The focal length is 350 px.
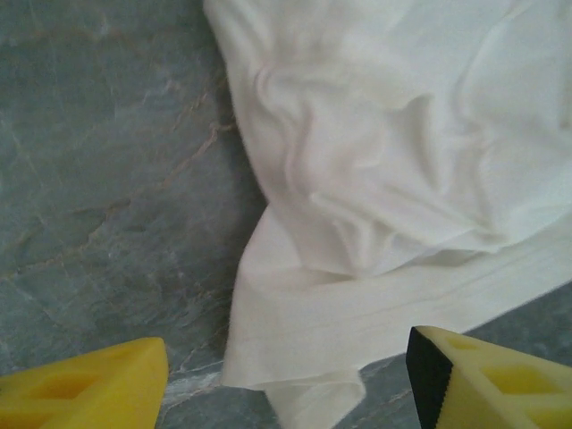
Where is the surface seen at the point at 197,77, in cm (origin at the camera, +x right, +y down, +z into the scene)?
(-4.3, -7.0, 17.7)

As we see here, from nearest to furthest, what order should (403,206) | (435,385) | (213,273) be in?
1. (435,385)
2. (403,206)
3. (213,273)

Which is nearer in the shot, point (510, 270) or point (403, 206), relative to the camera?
point (403, 206)

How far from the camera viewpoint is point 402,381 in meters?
0.218

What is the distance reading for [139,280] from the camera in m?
0.167

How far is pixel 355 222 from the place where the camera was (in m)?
0.155

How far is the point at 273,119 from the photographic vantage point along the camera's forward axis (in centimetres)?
15.2

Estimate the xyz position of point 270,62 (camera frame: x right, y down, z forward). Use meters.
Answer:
(-0.005, -0.065, 0.149)

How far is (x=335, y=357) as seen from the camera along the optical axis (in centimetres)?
15.5

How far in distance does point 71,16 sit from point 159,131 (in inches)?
2.46

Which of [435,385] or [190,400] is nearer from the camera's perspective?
[435,385]

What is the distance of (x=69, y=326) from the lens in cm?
15.7

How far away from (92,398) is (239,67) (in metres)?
0.138

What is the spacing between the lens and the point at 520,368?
66mm

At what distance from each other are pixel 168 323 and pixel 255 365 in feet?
0.160

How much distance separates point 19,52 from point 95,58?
0.029 m

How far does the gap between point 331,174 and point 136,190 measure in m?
0.092

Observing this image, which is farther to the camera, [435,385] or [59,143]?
[59,143]

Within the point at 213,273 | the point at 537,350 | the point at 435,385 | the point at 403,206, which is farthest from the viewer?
the point at 537,350

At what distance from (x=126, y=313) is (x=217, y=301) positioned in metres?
0.043

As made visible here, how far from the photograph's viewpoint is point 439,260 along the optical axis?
17.9 cm

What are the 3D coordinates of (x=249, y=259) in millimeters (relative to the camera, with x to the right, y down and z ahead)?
(-15, 21, 163)

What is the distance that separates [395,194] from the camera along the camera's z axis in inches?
6.07
